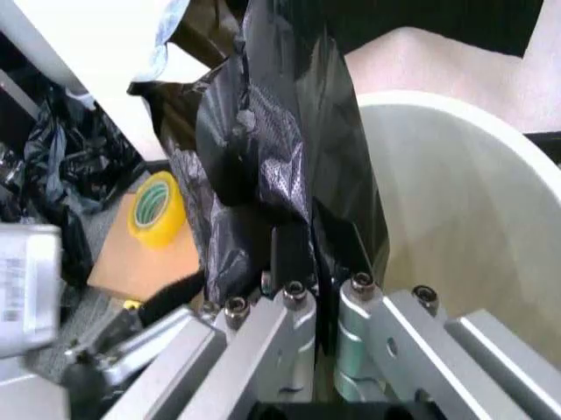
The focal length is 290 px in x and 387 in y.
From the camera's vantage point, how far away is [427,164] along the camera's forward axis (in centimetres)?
28.1

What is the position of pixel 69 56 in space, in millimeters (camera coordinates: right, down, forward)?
(-397, -224, 545)

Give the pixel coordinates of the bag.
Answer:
(272, 132)

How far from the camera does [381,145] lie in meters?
0.29

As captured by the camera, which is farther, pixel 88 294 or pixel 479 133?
pixel 88 294

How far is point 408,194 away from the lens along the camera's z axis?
30.8cm

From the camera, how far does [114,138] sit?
80.2 cm

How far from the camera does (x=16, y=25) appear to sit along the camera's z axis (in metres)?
0.76

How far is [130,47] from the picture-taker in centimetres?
49.6

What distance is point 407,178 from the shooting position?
0.30 metres

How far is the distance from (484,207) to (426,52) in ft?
0.62

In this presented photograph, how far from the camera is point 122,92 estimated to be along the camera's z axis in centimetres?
58.3

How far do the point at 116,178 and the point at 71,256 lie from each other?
19.0 centimetres

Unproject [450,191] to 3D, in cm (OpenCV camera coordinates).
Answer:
(17.2, -1.5, 27.9)

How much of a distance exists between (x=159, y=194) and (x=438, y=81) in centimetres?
52.0

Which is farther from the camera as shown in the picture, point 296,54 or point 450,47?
point 450,47

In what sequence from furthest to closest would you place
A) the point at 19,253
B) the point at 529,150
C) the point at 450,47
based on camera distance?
1. the point at 450,47
2. the point at 529,150
3. the point at 19,253

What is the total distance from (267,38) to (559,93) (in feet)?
1.41
